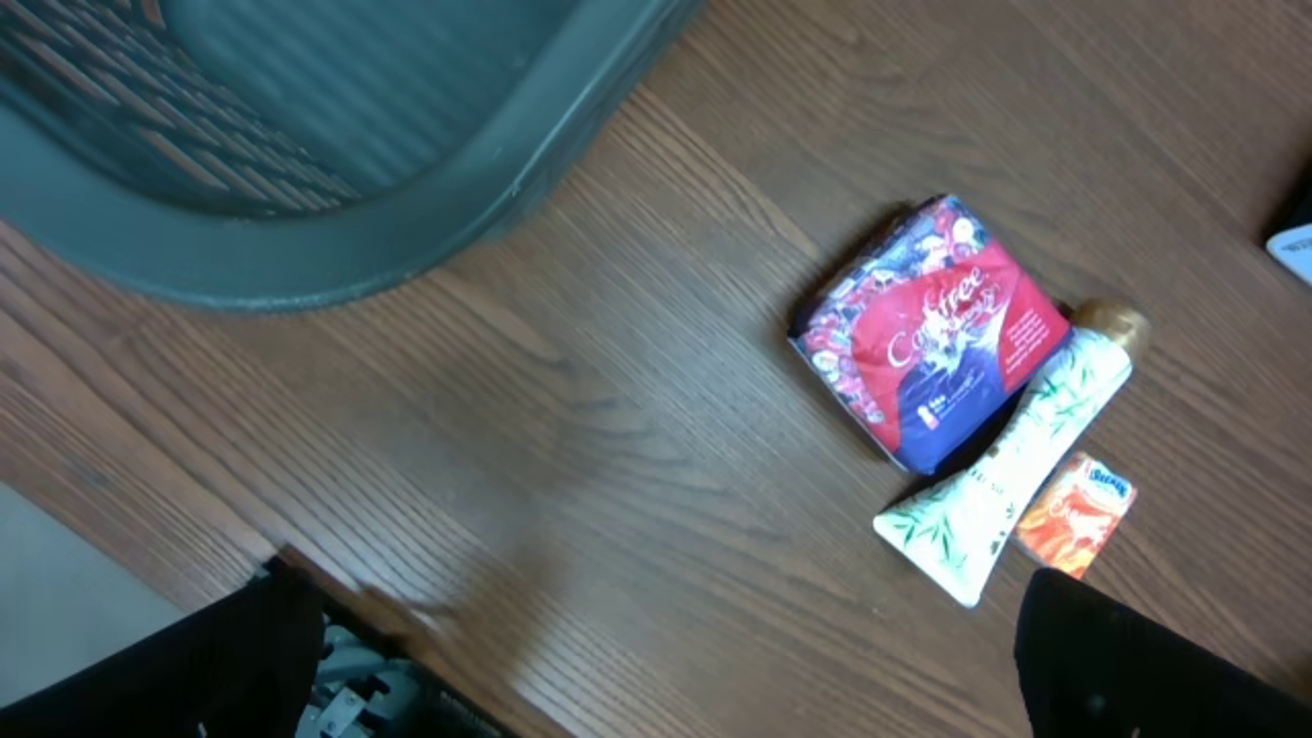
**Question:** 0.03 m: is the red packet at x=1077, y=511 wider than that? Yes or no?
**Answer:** Yes

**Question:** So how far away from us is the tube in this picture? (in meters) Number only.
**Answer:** 0.404

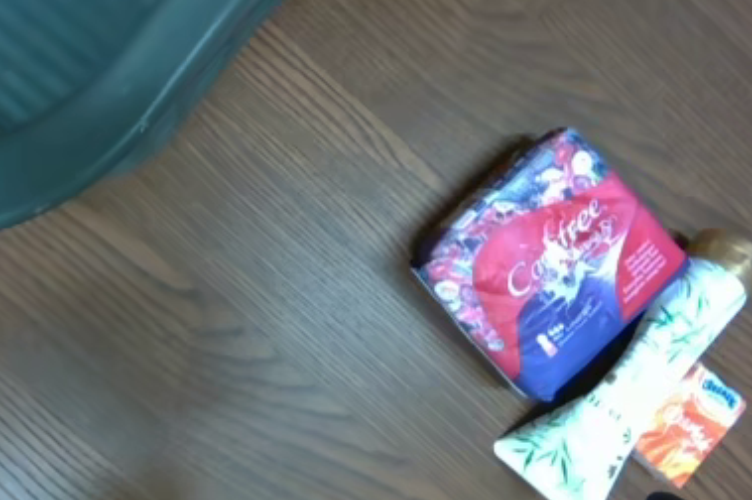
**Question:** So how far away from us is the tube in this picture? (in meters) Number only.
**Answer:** 0.403

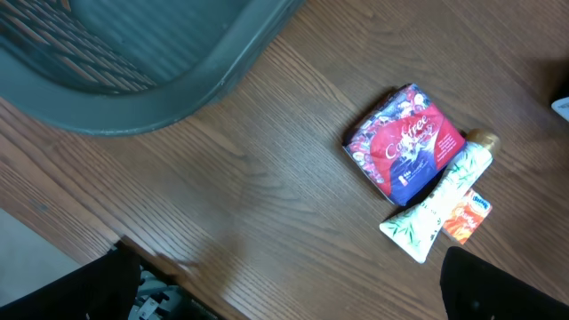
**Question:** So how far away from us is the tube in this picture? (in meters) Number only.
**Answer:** 0.403

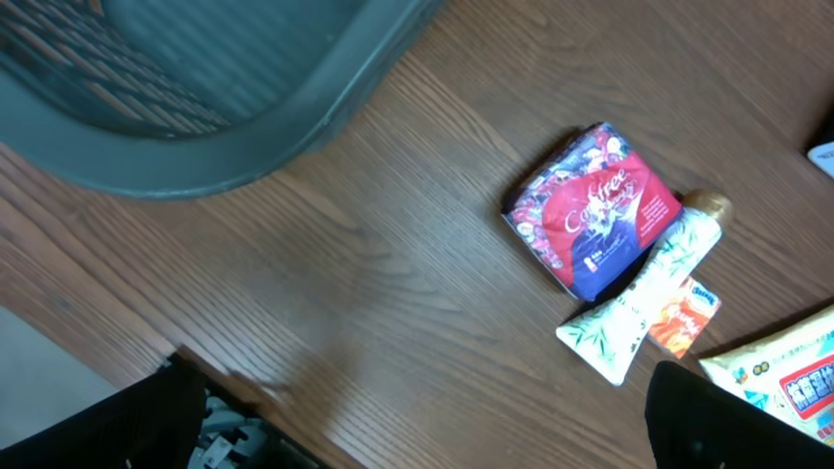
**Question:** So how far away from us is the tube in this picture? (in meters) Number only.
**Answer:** 0.403

